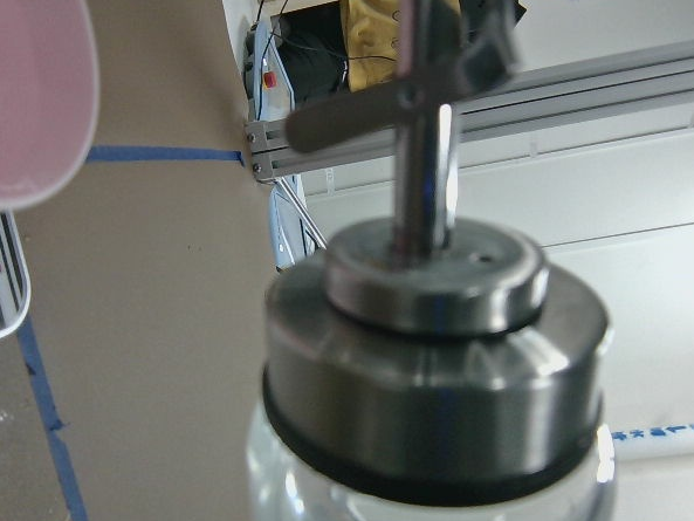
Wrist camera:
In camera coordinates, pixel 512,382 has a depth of 16 cm.
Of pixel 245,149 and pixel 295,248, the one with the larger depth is pixel 295,248.
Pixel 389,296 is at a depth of 17 cm.
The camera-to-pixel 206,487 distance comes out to 40 cm.
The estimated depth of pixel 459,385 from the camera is 15 cm.
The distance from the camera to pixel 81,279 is 30 cm.
